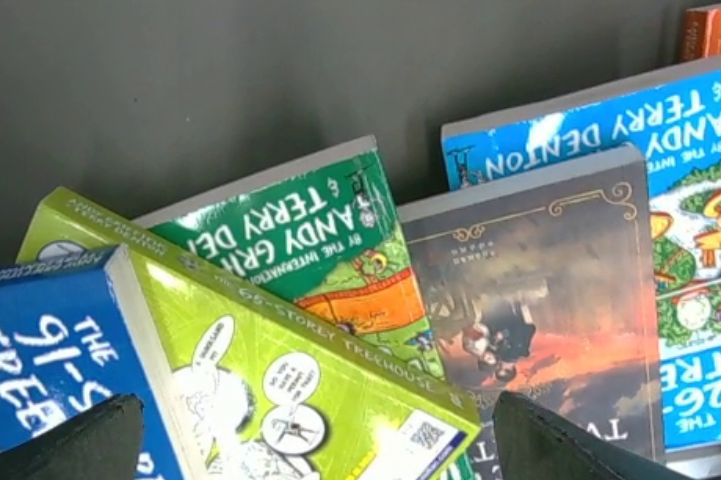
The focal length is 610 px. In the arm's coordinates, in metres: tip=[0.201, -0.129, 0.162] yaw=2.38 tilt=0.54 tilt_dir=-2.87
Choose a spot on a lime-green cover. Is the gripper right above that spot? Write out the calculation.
Lime-green cover: at (323, 433)
Spot straight below the gripper: (240, 273)
Offset right in the picture: about 0.027 m
Offset up in the picture: about -0.068 m
Picture right, in the arm's axes = (cos(yaw), sin(yaw)) = (cos(2.38), sin(2.38)) = (-0.724, 0.690)
Picture up, in the arm's axes = (-sin(yaw), cos(yaw)) = (-0.690, -0.724)
Move = offset right * picture right + offset up * picture up = 0.027 * (-0.724, 0.690) + (-0.068) * (-0.690, -0.724) = (0.027, 0.068) m
New position = tip + move = (0.201, -0.129) + (0.027, 0.068) = (0.228, -0.061) m
Length of the move = sqrt(0.027^2 + 0.068^2) = 0.073 m
Lined up (within 0.02 m)? 0.073 >= 0.02, so no
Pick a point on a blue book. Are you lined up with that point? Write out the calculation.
Blue book: at (696, 116)
Spot straight below the gripper: (240, 273)
Offset right in the picture: about 0.188 m
Offset up in the picture: about 0.055 m
Picture right, in the arm's axes = (cos(yaw), sin(yaw)) = (cos(2.38), sin(2.38)) = (-0.724, 0.690)
Picture up, in the arm's axes = (-sin(yaw), cos(yaw)) = (-0.690, -0.724)
Move = offset right * picture right + offset up * picture up = 0.188 * (-0.724, 0.690) + 0.055 * (-0.690, -0.724) = (-0.174, 0.090) m
New position = tip + move = (0.201, -0.129) + (-0.174, 0.090) = (0.027, -0.039) m
Length of the move = sqrt((-0.174)^2 + 0.090^2) = 0.196 m
Lined up (within 0.02 m)? 0.196 >= 0.02, so no
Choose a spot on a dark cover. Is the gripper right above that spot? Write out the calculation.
Dark cover: at (535, 273)
Spot straight below the gripper: (240, 273)
Offset right in the picture: about 0.129 m
Offset up in the picture: about -0.011 m
Picture right, in the arm's axes = (cos(yaw), sin(yaw)) = (cos(2.38), sin(2.38)) = (-0.724, 0.690)
Picture up, in the arm's axes = (-sin(yaw), cos(yaw)) = (-0.690, -0.724)
Move = offset right * picture right + offset up * picture up = 0.129 * (-0.724, 0.690) + (-0.011) * (-0.690, -0.724) = (-0.086, 0.097) m
New position = tip + move = (0.201, -0.129) + (-0.086, 0.097) = (0.115, -0.032) m
Length of the move = sqrt((-0.086)^2 + 0.097^2) = 0.130 m
Lined up (within 0.02 m)? 0.130 >= 0.02, so no
